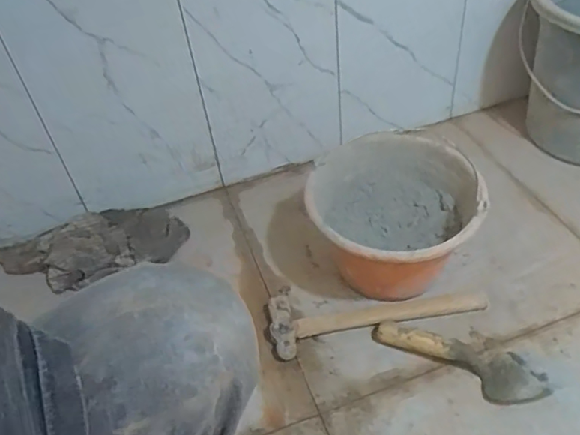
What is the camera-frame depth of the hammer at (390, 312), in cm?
78.6
